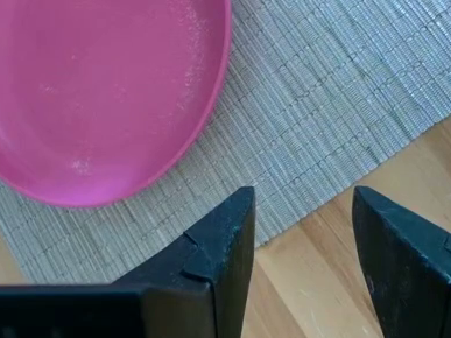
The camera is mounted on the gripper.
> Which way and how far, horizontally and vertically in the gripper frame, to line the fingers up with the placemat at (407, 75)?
5.5 centimeters right and 2.1 centimeters up
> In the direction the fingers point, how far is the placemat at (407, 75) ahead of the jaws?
about 9.5 centimeters
